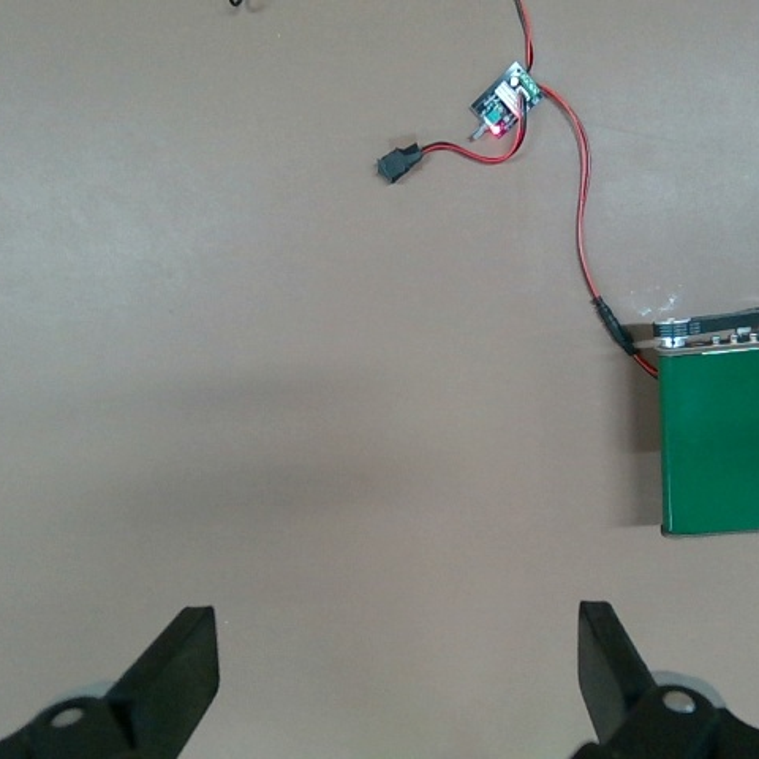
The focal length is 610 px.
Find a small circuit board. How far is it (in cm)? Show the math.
Pixel: (506, 101)
Edges: (471, 137), (530, 78)
Apparent size = √((530 - 471)² + (137 - 78)²) = 83 px
Physical size ≈ 6.5 cm
Distance = focal length × physical size / apparent size = 610 × 6.5 / 83 = 47.8 cm
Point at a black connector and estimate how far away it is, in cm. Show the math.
Pixel: (397, 162)
Edges: (381, 175), (417, 146)
Apparent size = √((417 - 381)² + (175 - 146)²) = 46 px
Physical size ≈ 3.8 cm
Distance = focal length × physical size / apparent size = 610 × 3.8 / 46 = 50.4 cm
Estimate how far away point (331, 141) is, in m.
0.518
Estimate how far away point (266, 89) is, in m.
0.512
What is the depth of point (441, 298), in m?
0.541
